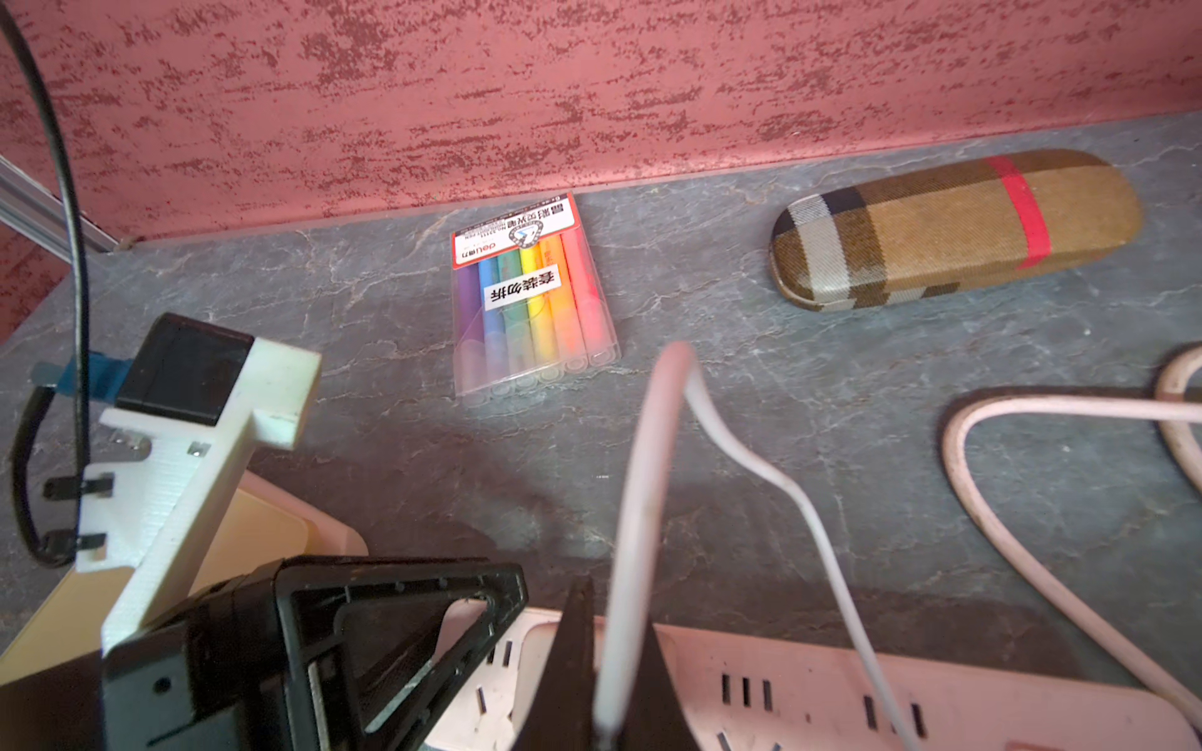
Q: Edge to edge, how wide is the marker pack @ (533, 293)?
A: 9.4 cm
